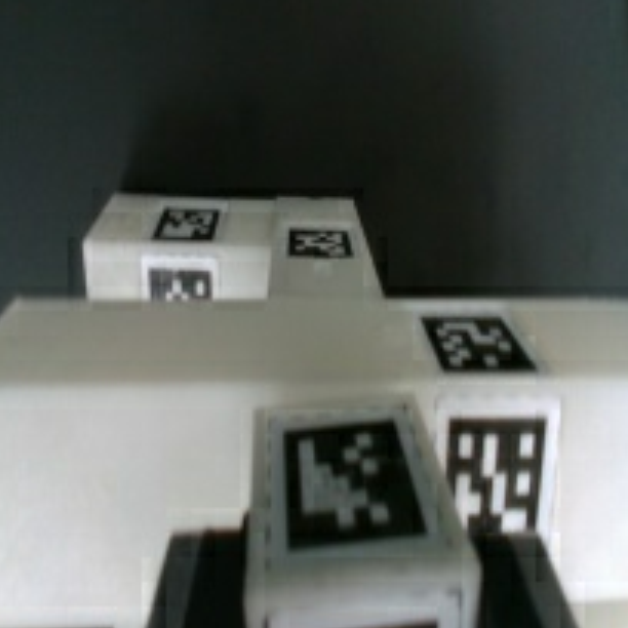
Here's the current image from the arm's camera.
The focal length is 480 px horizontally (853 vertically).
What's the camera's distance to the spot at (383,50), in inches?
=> About 7.1 in
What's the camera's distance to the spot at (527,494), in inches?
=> About 4.0 in
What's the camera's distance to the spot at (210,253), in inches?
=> About 6.3 in
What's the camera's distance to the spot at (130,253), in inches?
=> About 6.2 in
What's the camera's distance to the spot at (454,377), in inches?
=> About 3.9 in
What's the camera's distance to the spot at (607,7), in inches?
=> About 7.1 in
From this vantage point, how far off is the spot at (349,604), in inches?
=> About 2.4 in
